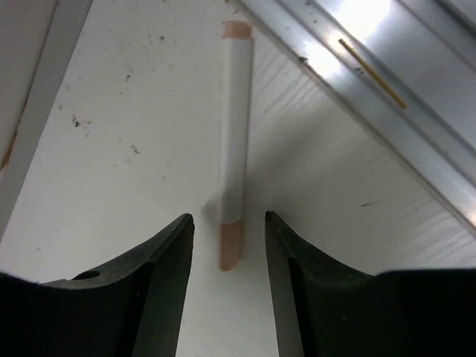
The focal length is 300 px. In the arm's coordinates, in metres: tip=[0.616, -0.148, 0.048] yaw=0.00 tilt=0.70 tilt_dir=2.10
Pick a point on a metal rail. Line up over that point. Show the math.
Metal rail: at (357, 82)
Where the gripper would land: (235, 213)
Gap right in the image ~ 0.054 m
Gap up in the image ~ 0.065 m
Image right, in the arm's axes = (cos(yaw), sin(yaw)) = (cos(0.00), sin(0.00)) = (1.000, 0.000)
Image up, in the arm's axes = (-sin(yaw), cos(yaw)) = (0.000, 1.000)
Move = gap right * image right + gap up * image up = 0.054 * (1.000, 0.000) + 0.065 * (0.000, 1.000) = (0.054, 0.065) m
Target = tip + move = (0.616, -0.148) + (0.054, 0.065) = (0.670, -0.083) m
Length of the move = sqrt(0.054**2 + 0.065**2) = 0.085 m
Lined up before the move (within 0.02 m)? 0.085 >= 0.02, so no
